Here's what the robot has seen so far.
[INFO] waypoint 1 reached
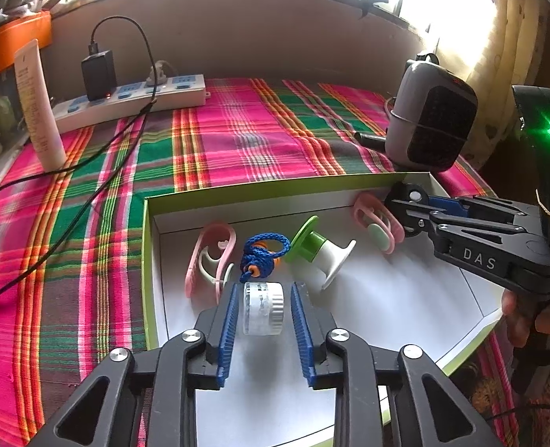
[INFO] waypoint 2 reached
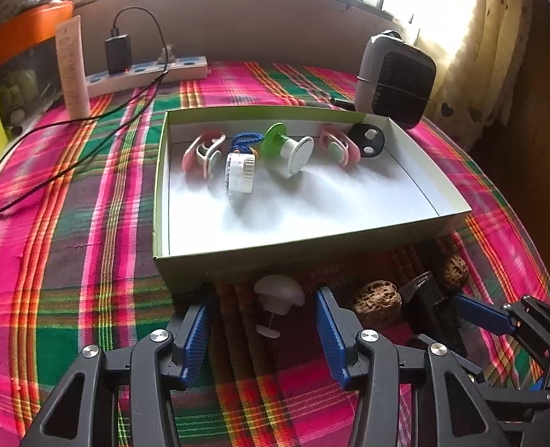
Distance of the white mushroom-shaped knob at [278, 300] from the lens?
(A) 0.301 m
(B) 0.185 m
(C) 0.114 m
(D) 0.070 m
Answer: (C) 0.114 m
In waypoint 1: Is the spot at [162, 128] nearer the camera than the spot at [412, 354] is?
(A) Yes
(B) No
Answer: (B) No
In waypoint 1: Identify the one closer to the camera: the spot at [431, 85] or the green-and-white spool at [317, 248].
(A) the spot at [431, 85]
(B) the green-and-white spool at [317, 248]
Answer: (B) the green-and-white spool at [317, 248]
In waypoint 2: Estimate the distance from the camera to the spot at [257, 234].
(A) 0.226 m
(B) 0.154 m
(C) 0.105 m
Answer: (B) 0.154 m
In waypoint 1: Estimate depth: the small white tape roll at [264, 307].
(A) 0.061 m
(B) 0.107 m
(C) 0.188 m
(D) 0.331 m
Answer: (B) 0.107 m
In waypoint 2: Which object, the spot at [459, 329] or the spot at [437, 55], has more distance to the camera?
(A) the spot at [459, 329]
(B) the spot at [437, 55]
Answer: (B) the spot at [437, 55]
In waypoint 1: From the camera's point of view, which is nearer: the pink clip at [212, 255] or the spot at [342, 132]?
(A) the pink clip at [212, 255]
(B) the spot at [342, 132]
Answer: (A) the pink clip at [212, 255]
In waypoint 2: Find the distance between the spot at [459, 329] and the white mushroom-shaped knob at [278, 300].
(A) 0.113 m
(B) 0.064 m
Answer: (A) 0.113 m
